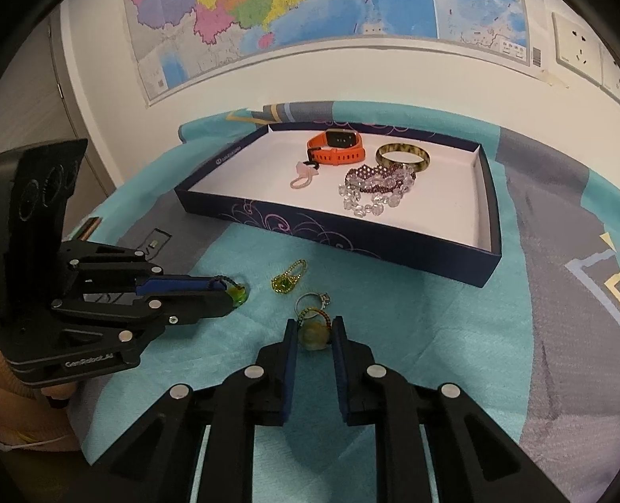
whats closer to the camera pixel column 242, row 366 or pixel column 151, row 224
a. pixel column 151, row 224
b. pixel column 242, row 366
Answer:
b
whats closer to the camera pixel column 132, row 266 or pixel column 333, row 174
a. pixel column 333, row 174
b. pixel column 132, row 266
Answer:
b
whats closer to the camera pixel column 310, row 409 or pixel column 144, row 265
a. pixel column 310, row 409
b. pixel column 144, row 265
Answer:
a
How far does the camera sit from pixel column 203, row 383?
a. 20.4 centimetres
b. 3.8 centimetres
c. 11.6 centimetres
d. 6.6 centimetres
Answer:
c
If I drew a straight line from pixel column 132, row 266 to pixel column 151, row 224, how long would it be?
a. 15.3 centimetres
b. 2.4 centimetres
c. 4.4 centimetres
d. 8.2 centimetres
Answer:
a
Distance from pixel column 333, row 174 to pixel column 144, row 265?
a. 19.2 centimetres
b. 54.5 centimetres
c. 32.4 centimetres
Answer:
a
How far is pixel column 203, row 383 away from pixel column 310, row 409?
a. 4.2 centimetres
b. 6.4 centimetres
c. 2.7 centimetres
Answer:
b
